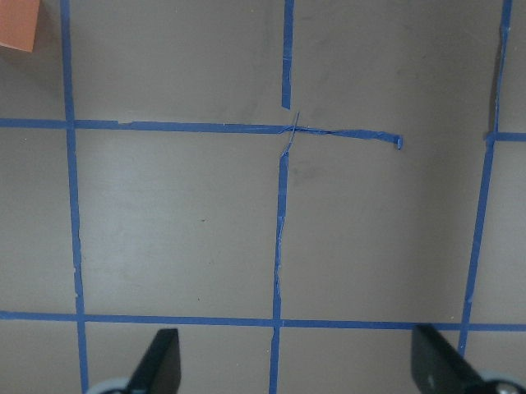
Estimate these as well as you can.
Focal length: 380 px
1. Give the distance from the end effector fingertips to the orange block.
approximately 0.420 m
